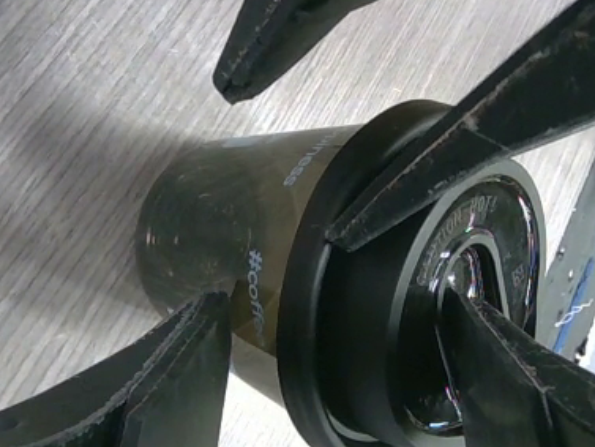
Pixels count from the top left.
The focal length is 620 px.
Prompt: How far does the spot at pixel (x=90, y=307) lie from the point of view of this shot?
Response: I'd say 192 millimetres.

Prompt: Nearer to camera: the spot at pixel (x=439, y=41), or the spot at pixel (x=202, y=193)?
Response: Closer: the spot at pixel (x=202, y=193)

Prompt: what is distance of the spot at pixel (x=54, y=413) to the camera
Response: It's roughly 79 millimetres from the lens.

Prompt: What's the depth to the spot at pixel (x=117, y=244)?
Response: Around 195 millimetres.

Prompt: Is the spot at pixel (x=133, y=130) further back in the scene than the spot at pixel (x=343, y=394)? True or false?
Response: true

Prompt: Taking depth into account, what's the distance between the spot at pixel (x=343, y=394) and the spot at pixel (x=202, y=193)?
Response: Around 67 millimetres, point to point.

